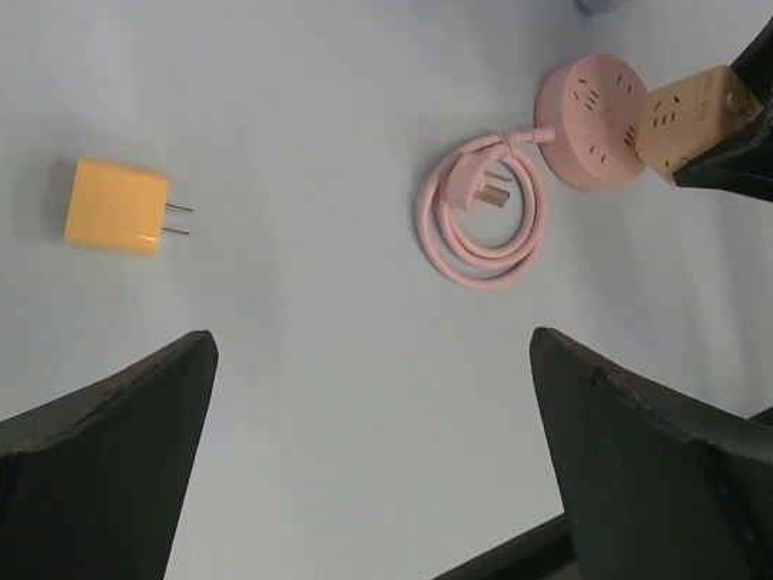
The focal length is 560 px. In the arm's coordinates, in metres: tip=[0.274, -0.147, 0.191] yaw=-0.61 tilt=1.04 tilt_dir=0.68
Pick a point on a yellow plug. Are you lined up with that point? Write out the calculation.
Yellow plug: at (694, 113)
Where the gripper would land if lowered vertically: (232, 337)
Offset right in the picture ≈ 0.279 m
Offset up in the picture ≈ 0.145 m
Picture right, in the arm's axes = (cos(yaw), sin(yaw)) = (cos(-0.61), sin(-0.61)) = (0.820, -0.573)
Picture up, in the arm's axes = (-sin(yaw), cos(yaw)) = (0.573, 0.820)
Move = offset right × picture right + offset up × picture up = 0.279 × (0.820, -0.573) + 0.145 × (0.573, 0.820) = (0.312, -0.041) m
Target = tip + move = (0.274, -0.147) + (0.312, -0.041) = (0.586, -0.188) m
Distance to move = √(0.312² + (-0.041)²) = 0.315 m
Lined up (within 0.02 m)? 0.315 ≥ 0.02, so no
